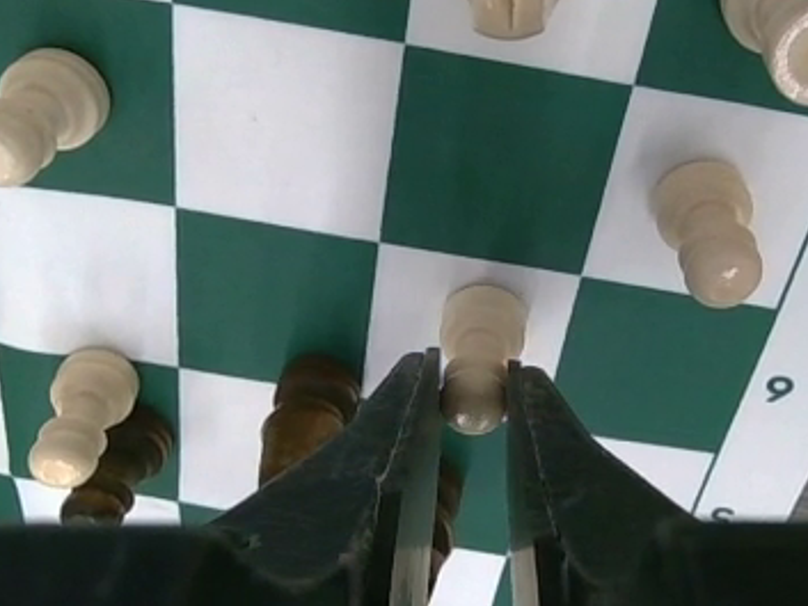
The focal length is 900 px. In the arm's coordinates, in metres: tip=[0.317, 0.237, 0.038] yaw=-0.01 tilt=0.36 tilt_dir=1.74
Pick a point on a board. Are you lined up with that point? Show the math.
Board: pixel (323, 156)
Spot straight below the gripper: (469, 383)
Error right in the image ≈ -0.026 m
Error up in the image ≈ 0.032 m
Image right, in the arm's axes = (cos(yaw), sin(yaw)) = (cos(-0.01), sin(-0.01)) = (1.000, -0.010)
Image up, in the arm's axes = (-sin(yaw), cos(yaw)) = (0.010, 1.000)
Move = error right × image right + error up × image up = -0.026 × (1.000, -0.010) + 0.032 × (0.010, 1.000) = (-0.026, 0.032) m
Target = tip + move = (0.317, 0.237) + (-0.026, 0.032) = (0.291, 0.269) m
Length of the move = √((-0.026)² + 0.032²) = 0.041 m
Lined up (within 0.02 m)? 0.041 ≥ 0.02, so no
